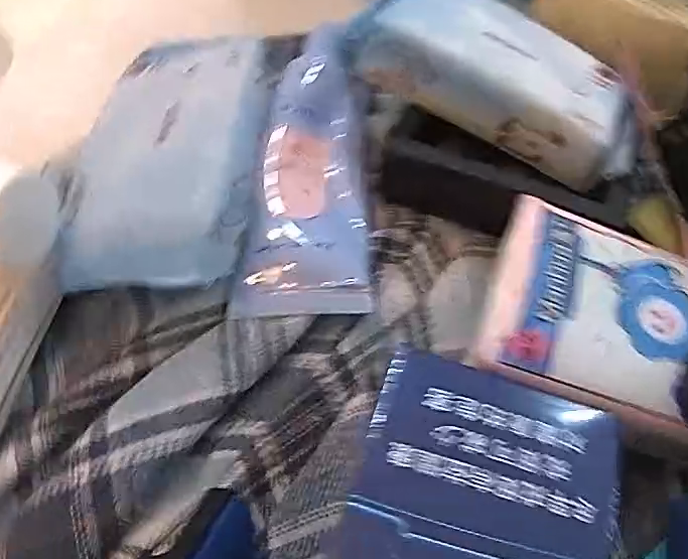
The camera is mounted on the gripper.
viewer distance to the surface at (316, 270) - 149 mm
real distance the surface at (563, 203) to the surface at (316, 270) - 66 mm
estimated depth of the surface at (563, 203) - 154 mm
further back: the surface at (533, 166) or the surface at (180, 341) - the surface at (533, 166)
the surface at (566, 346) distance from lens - 122 mm
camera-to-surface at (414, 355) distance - 119 mm
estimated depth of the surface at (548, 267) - 133 mm
